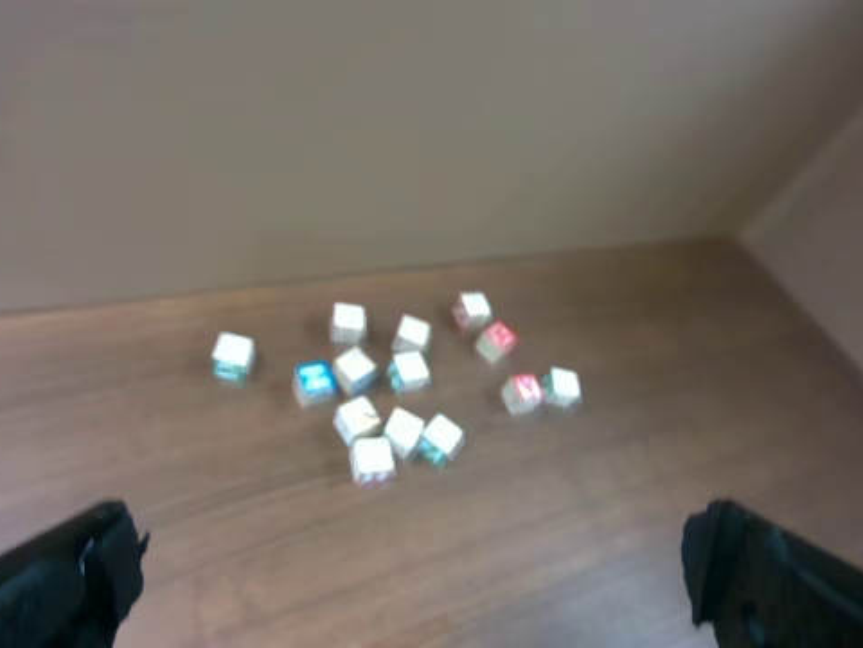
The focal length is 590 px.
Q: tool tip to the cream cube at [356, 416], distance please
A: approx. 0.449 m
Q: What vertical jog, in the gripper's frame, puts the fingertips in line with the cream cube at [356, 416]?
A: down: 0.240 m
